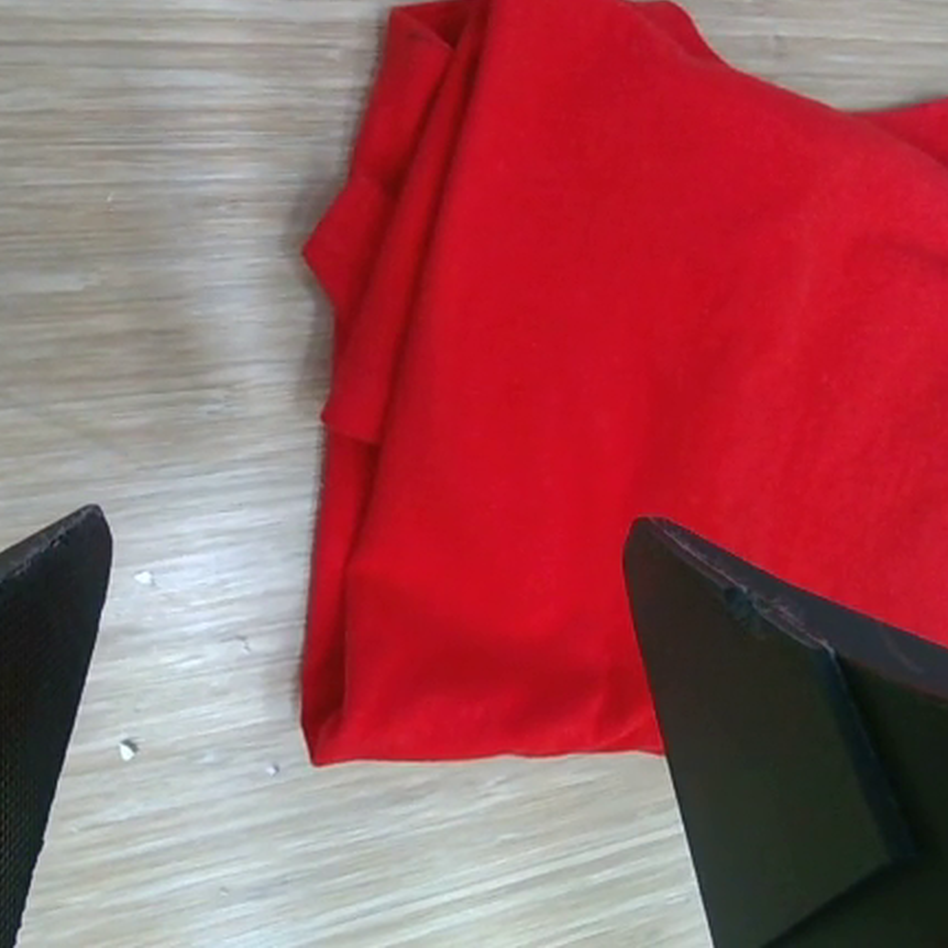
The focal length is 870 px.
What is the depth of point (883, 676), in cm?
7.7
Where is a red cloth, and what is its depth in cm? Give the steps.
Pixel: (634, 278)
Opposite edges: (545, 754), (744, 76)
Size in pixels = sqrt((744 - 545)**2 + (754 - 76)**2) = 707 px
Actual size ~ 20.8 cm
Depth = focal length * actual size / size in pixels = 870 * 20.8 / 707 = 25.6 cm
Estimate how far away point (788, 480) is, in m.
0.28
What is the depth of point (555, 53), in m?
0.22
